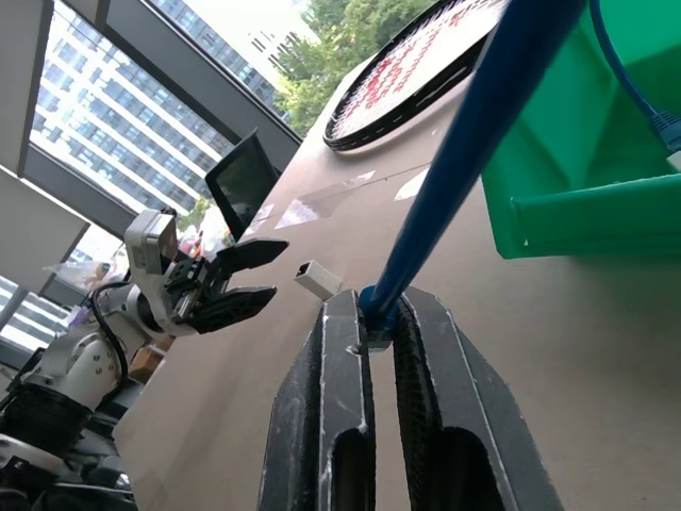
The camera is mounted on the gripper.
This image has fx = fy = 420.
Prompt: Estimate the camera's range to the spot at pixel (145, 224). (in inches) Roughly is fine. Write numbers in words.
Response: fourteen inches

Prompt: Depth reading at the spot at pixel (535, 308)? (in inches) Roughly is fine. Write numbers in words.
Response: eight inches

Prompt: What is the distance between the spot at pixel (561, 180) and the spot at pixel (150, 308), measured point to point? (in inches) Roughly is fine. Write numbers in words.
Response: fourteen inches

Prompt: Determine whether the spot at pixel (640, 426) or the spot at pixel (580, 363) is closer to the camera.
Response: the spot at pixel (640, 426)

Prompt: Farther one, the spot at pixel (500, 423) or the spot at pixel (150, 308)?
Response: the spot at pixel (150, 308)

Prompt: please estimate depth for the spot at pixel (561, 180)
(in inches) Roughly is fine. Write numbers in words.
Response: eight inches

